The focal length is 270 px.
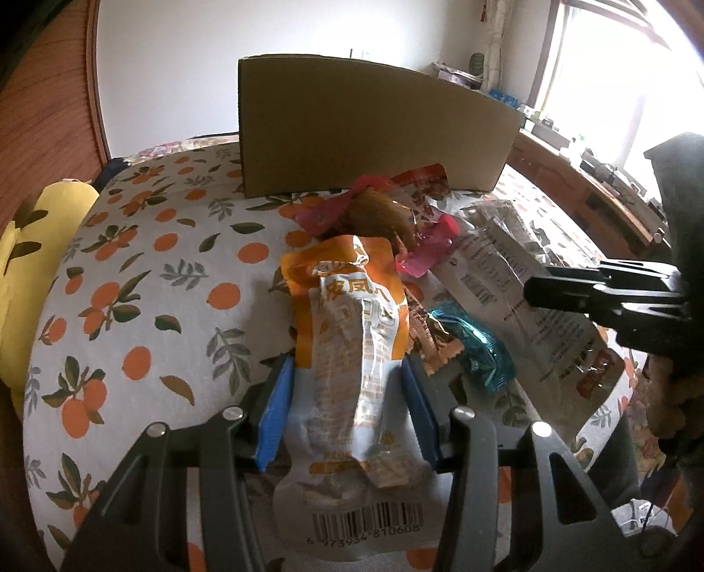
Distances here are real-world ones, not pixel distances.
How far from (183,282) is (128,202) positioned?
0.526ft

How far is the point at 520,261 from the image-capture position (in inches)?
5.79

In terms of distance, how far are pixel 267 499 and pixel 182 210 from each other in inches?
8.88

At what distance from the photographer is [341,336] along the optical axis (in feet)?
0.37

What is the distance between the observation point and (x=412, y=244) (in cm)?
17.2

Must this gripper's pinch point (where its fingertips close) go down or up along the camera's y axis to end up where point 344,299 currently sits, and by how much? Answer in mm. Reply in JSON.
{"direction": "up", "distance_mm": 31}

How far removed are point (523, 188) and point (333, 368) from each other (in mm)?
445

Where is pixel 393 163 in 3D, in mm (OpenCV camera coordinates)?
(42, -122, 236)

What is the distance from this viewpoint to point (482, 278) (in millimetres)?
159

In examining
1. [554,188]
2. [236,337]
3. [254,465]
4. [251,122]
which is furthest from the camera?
[554,188]

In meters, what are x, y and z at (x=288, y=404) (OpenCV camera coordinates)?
(-0.025, 0.045, 0.100)

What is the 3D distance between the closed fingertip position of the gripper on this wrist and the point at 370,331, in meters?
0.03

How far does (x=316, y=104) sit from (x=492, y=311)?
0.19 metres

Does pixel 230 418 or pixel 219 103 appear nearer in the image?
pixel 230 418

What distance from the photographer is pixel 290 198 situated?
8.81 inches

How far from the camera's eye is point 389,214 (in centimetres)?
17.3

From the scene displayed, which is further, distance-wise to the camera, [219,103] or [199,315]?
[219,103]

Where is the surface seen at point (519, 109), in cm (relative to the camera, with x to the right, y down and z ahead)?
(119.0, -127.6, 128.7)

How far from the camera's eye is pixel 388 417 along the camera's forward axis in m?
0.09

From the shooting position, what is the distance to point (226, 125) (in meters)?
1.51

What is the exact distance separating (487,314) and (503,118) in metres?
0.23

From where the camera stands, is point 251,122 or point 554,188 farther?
point 554,188

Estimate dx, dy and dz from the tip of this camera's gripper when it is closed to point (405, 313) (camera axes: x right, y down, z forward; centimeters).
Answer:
(2.8, -2.4, 0.4)

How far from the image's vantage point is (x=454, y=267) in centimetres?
17.3

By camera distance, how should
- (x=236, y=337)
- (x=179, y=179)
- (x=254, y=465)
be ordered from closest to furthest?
(x=254, y=465) < (x=236, y=337) < (x=179, y=179)

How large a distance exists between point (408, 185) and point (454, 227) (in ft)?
0.20

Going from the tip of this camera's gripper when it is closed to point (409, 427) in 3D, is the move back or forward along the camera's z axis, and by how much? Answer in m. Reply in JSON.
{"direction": "back", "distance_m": 0.039}
